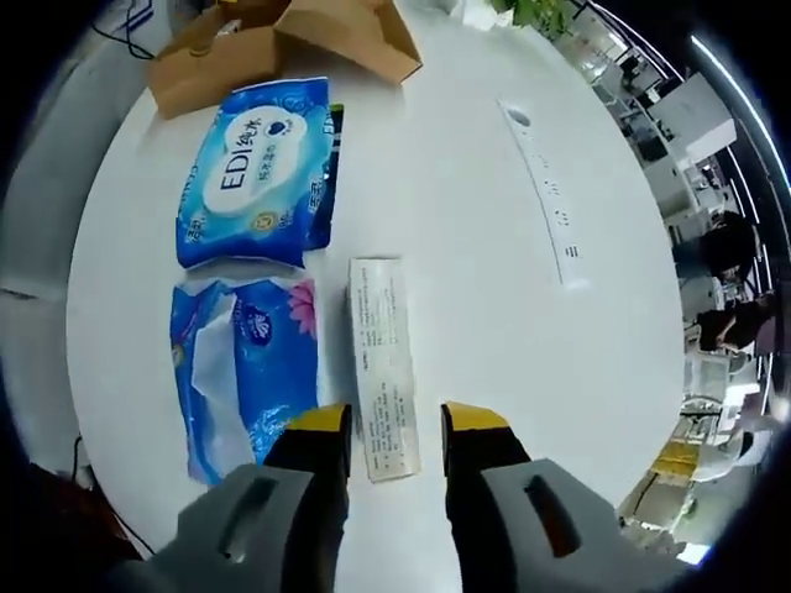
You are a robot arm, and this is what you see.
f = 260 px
1. Should the camera swing right or left to bring the torn blue soft tissue pack toward the centre of the view?
(a) left
(b) right
a
2. If the robot turns its camera a little to the right, does the torn blue soft tissue pack move toward the middle of the view?
(a) no
(b) yes
a
